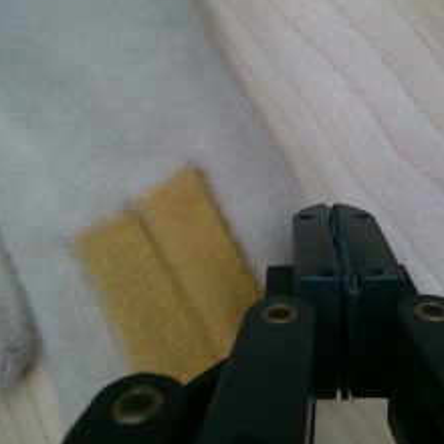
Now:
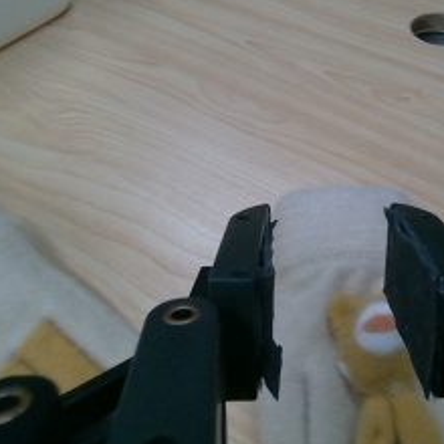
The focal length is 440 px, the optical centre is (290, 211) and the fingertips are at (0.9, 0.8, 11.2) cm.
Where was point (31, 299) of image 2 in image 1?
[177, 118]
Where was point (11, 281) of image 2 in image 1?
[151, 70]
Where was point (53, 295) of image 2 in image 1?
[214, 125]
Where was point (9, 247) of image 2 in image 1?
out of view
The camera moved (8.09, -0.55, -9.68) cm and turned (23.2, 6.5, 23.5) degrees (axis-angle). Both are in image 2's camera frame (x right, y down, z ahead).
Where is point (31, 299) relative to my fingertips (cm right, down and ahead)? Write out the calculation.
Same point in image 1: (177, 118)
Lens distortion: small
Corrected for the turn = (177, 118) rotated by (-23.2, -6.5, -23.5) degrees = (128, 361)
Parallax in x = 128 - 31 = 97 px
Pixels from centre = 128 - 290 = -162 px
Depth = (focal length * move right - pixels from centre * move ahead) / parallax = (440 * 8.09 - (-162) * (-9.68)) / 97 = (3559.6 - 1568.16) / 97 = 1991.44 / 97 = 20.5 cm
Right of the camera ≈ -12.2 cm
Down from the camera ≈ 4.2 cm
From the fingertips = (right, down, depth) - fingertips = (-12.2, 4.2, 20.5) - (0.9, 0.8, 11.2) = (-13.1, 3.4, 9.3) cm
Between the fingers? no
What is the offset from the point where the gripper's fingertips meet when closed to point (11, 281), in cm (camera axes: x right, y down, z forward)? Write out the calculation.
Same point in image 1: (151, 70)
Lens distortion: small
Corrected for the turn = (151, 70) rotated by (-23.2, -6.5, -23.5) degrees = (88, 325)
Parallax in x = 88 - 11 = 77 px
Pixels from centre = 88 - 290 = -202 px
Depth = (focal length * move right - pixels from centre * move ahead) / parallax = (440 * 8.09 - (-202) * (-9.68)) / 77 = (3559.6 - 1955.36) / 77 = 1604.24 / 77 = 20.8 cm
Right of the camera ≈ -13.4 cm
Down from the camera ≈ 3.4 cm
From the fingertips = (right, down, depth) - fingertips = (-13.4, 3.4, 20.8) - (0.9, 0.8, 11.2) = (-14.3, 2.6, 9.6) cm
Between the fingers? no
